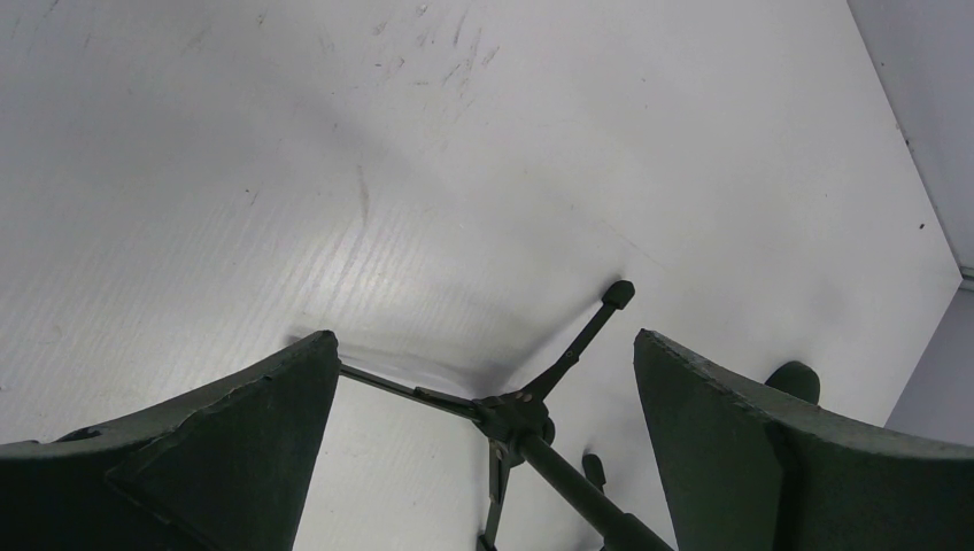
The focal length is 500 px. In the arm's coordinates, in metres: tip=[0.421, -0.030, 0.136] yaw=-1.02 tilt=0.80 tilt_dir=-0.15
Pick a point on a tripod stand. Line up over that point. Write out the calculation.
Tripod stand: pixel (509, 416)
Where the gripper would land: (361, 262)
Gap right in the image ≈ 0.067 m
Gap up in the image ≈ -0.092 m
Image right, in the arm's axes = (cos(yaw), sin(yaw)) = (cos(-1.02), sin(-1.02)) = (0.523, -0.852)
Image up, in the arm's axes = (-sin(yaw), cos(yaw)) = (0.852, 0.523)
Move = gap right * image right + gap up * image up = 0.067 * (0.523, -0.852) + (-0.092) * (0.852, 0.523) = (-0.043, -0.105) m
New position = tip + move = (0.421, -0.030) + (-0.043, -0.105) = (0.378, -0.135) m
Length of the move = sqrt((-0.043)^2 + (-0.105)^2) = 0.113 m
Lined up before the move (within 0.02 m)? 0.113 >= 0.02, so no
